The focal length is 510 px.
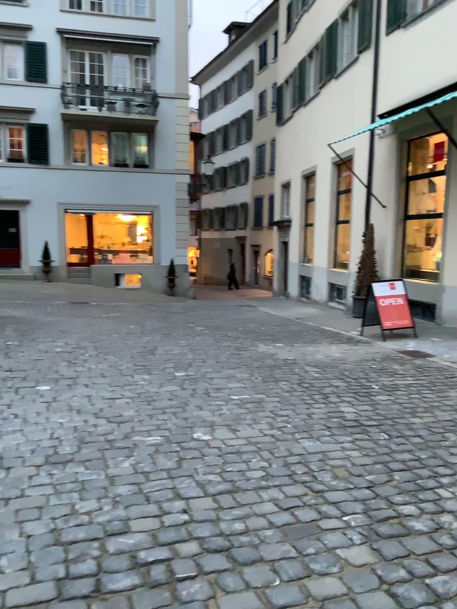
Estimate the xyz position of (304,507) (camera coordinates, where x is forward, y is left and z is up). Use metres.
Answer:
(2.56, -0.39, -1.06)

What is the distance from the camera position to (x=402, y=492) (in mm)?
2766

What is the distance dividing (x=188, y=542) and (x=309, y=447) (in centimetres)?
138

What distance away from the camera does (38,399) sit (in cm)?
409

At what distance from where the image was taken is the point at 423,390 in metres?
4.86

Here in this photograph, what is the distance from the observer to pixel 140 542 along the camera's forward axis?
7.16 ft

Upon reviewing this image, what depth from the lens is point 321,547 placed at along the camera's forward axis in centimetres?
222

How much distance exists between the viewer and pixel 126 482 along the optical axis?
2.74 meters

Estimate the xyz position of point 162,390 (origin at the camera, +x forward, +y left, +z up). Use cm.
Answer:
(457, 59, -83)

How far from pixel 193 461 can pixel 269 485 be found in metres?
0.52

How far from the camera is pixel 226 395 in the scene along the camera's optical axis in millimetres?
4527

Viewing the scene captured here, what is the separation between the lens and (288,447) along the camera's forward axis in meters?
3.37

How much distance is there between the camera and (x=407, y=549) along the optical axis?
7.34 ft

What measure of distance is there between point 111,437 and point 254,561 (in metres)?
1.57

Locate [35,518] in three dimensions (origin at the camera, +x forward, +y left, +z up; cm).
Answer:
(233, 88, -102)

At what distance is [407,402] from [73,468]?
9.64 ft
